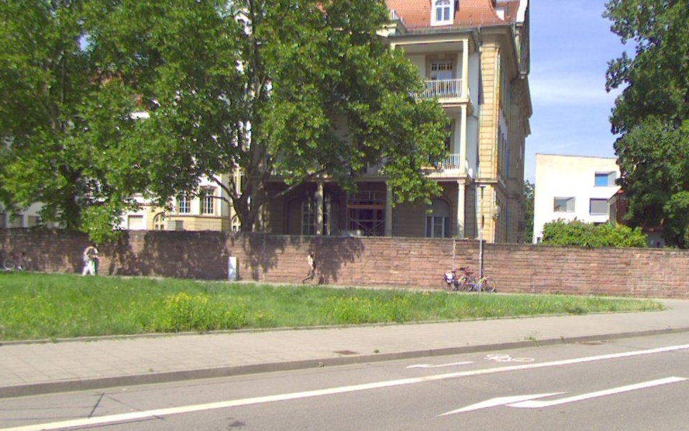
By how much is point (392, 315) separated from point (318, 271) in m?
17.6

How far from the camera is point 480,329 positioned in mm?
15085

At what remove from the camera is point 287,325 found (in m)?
13.8

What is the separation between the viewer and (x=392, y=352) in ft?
37.7

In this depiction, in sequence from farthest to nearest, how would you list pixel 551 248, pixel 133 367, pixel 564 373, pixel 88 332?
pixel 551 248 > pixel 88 332 > pixel 564 373 > pixel 133 367

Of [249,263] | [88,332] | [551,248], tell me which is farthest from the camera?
[249,263]

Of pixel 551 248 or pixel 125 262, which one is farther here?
pixel 125 262

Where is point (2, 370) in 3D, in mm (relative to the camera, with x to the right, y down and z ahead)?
(-4220, 1841, 8614)

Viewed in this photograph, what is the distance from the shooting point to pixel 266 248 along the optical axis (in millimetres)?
34017

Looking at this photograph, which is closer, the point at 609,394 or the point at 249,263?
the point at 609,394

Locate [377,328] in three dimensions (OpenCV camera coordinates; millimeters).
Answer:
(707, 2275, 14436)

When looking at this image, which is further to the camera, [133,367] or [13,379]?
[133,367]

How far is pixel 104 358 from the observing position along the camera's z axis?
965cm

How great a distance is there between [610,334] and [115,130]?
23.8 m

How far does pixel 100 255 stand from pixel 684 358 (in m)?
31.8

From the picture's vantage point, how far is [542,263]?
103 feet

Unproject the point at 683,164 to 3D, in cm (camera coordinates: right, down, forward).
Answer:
(1748, -251, 3594)

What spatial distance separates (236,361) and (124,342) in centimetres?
233

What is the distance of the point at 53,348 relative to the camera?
34.0ft

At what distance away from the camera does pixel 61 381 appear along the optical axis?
8.24 m

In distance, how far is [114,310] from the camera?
1461 centimetres

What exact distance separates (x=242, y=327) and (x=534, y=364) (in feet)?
17.8

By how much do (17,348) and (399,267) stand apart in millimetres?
23057
